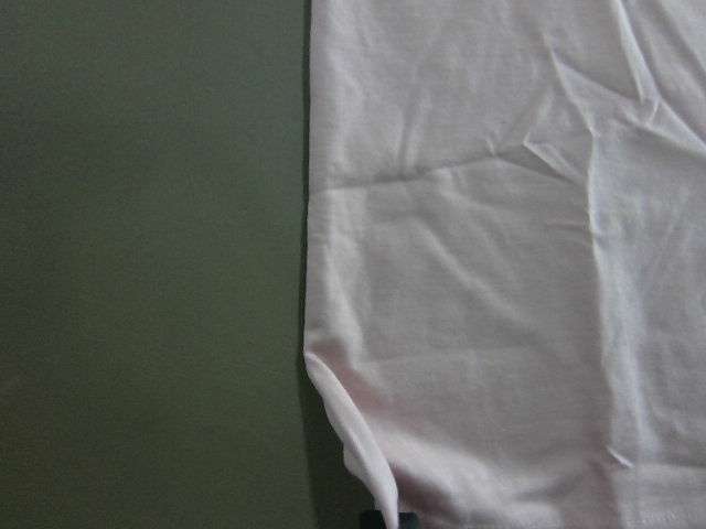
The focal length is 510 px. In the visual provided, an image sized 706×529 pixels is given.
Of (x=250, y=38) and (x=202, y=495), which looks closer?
(x=202, y=495)

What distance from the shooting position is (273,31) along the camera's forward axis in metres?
0.18

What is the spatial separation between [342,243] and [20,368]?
0.347 ft

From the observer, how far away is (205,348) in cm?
16.2

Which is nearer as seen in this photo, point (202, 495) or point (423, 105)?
point (202, 495)

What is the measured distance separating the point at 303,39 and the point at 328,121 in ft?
0.10

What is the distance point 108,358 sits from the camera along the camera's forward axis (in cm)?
15.8

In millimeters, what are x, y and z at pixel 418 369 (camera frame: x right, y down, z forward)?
(21, 34, 169)

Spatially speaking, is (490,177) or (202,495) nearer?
(202,495)

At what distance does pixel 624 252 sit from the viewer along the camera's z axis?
7.22 inches

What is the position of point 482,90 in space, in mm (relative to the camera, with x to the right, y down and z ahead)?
(47, -64, 185)

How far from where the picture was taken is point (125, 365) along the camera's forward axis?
0.16m

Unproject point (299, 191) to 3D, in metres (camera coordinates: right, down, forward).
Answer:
(-0.018, -0.026, 0.173)

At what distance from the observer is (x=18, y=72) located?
0.17 metres

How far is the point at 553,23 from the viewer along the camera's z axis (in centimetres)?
19.2

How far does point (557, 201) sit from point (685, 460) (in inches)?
3.93

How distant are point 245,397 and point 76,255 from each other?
0.07 metres

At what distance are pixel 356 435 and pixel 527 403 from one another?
6.0 centimetres

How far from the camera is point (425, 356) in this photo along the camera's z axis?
0.557 ft

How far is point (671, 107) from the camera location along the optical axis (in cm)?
19.4

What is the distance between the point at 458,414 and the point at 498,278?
4.8 centimetres
